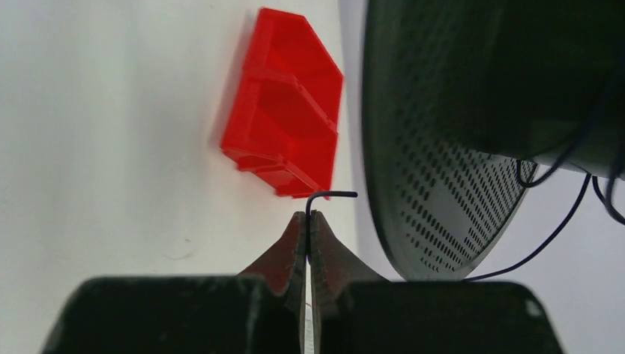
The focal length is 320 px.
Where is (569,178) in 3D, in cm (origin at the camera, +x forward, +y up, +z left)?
(57.3, -0.2, -45.8)

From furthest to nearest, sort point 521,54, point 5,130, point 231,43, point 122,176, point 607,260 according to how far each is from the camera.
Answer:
1. point 607,260
2. point 231,43
3. point 122,176
4. point 5,130
5. point 521,54

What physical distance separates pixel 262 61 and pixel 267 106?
0.210 ft

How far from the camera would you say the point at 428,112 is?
0.295 ft

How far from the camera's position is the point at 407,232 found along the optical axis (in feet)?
0.32

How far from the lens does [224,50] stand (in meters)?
0.44

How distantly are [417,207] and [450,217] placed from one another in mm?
27

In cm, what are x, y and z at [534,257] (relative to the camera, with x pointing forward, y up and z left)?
(58.2, -14.6, -40.3)

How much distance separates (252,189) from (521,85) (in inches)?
15.11

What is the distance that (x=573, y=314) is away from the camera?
0.55m

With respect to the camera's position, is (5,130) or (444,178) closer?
(444,178)

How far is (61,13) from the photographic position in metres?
0.27

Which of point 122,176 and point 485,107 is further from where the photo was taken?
point 122,176

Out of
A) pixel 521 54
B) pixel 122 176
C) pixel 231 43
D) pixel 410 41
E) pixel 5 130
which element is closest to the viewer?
pixel 410 41

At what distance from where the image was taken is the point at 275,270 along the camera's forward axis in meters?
0.08

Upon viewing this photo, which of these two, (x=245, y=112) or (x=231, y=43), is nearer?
(x=245, y=112)

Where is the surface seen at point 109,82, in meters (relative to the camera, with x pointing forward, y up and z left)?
(0.296, 0.087, 0.187)

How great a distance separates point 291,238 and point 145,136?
274 mm

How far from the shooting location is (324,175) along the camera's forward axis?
1.617ft

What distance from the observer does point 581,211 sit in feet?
1.84

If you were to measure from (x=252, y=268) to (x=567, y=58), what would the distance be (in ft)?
0.36

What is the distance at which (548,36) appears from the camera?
9.6cm

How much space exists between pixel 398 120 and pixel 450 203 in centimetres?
4.7
